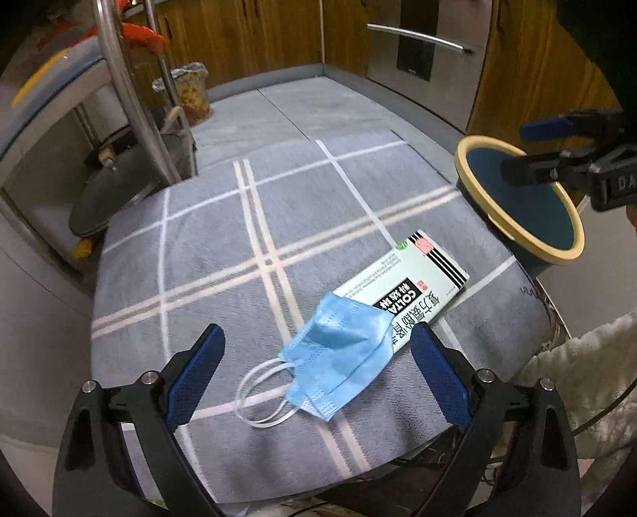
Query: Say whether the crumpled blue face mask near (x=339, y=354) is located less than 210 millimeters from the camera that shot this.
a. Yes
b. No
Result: a
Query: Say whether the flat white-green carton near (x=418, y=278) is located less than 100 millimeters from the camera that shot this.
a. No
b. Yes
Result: a
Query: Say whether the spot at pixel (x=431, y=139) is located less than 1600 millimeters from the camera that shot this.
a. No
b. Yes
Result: b
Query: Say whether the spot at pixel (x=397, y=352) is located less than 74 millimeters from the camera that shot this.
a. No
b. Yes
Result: a
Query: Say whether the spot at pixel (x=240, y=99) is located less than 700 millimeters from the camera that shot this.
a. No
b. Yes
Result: a
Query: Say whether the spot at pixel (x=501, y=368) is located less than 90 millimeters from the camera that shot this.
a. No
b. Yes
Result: a
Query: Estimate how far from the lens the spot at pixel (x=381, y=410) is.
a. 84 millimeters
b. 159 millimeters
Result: b
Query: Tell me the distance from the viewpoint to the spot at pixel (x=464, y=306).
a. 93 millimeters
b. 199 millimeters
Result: b
